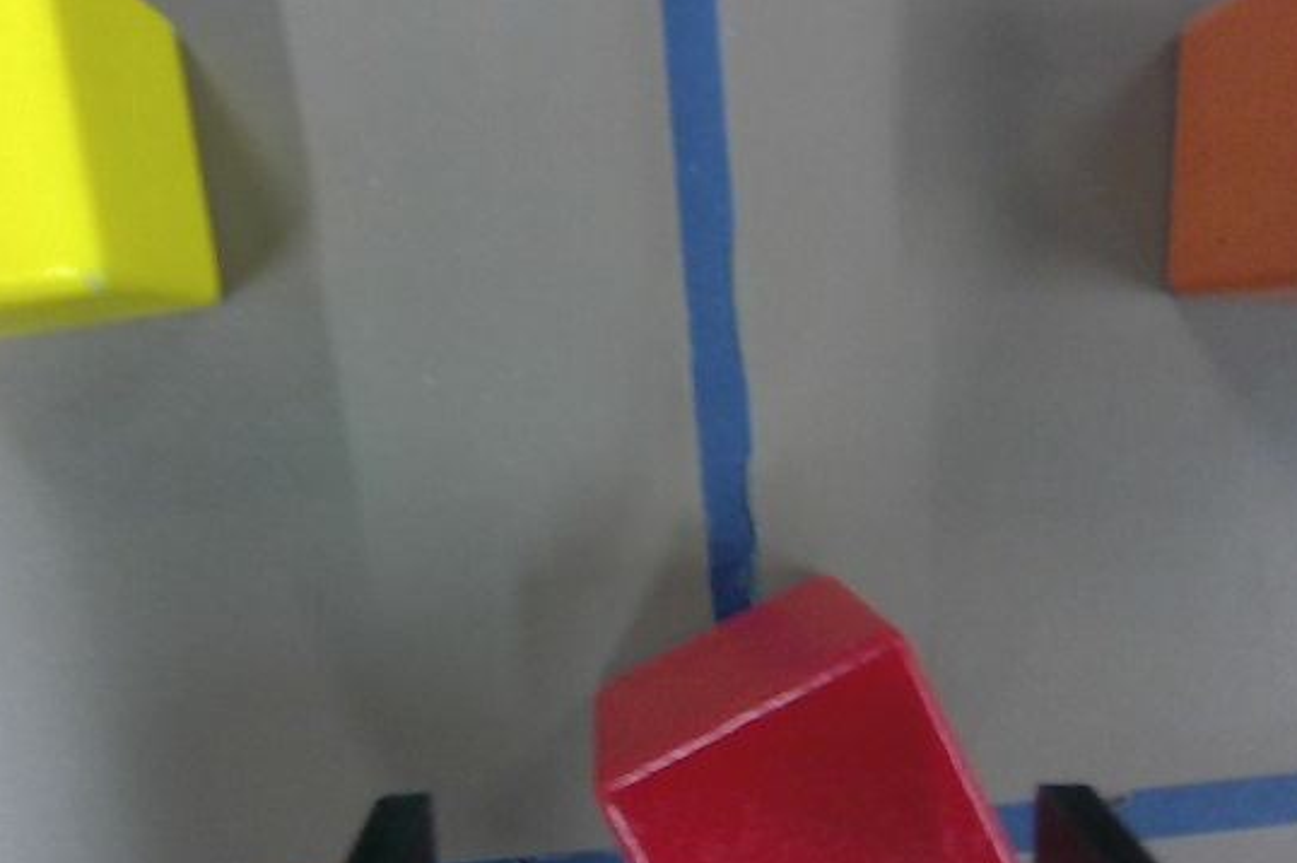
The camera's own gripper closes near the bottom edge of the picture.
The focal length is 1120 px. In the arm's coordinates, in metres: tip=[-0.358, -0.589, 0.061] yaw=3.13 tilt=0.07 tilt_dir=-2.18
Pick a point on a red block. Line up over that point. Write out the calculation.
Red block: pixel (808, 830)
Going straight down, the gripper lands at: (719, 800)
Gap right in the picture ~ 0.014 m
Gap up in the picture ~ -0.005 m
Picture right, in the arm's axes = (cos(yaw), sin(yaw)) = (cos(3.13), sin(3.13)) = (-1.000, 0.012)
Picture up, in the arm's axes = (-sin(yaw), cos(yaw)) = (-0.012, -1.000)
Move = gap right * picture right + gap up * picture up = 0.014 * (-1.000, 0.012) + (-0.005) * (-0.012, -1.000) = (-0.014, 0.005) m
Target = tip + move = (-0.358, -0.589) + (-0.014, 0.005) = (-0.372, -0.584) m
Length of the move = sqrt((-0.014)**2 + 0.005**2) = 0.015 m
Lined up to begin with (within 0.02 m)? 0.015 < 0.02, so yes
